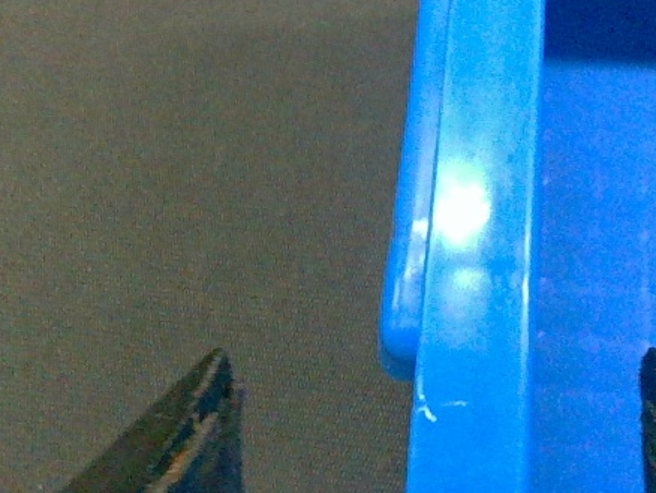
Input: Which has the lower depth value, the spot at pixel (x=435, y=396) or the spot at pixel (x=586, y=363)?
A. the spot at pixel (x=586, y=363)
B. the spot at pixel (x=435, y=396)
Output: B
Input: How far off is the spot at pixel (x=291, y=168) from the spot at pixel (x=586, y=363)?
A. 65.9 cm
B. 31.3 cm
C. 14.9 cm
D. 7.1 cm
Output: C
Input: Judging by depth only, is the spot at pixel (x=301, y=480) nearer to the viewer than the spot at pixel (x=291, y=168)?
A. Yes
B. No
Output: A
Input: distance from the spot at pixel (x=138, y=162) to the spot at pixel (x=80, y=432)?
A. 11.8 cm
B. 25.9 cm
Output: A
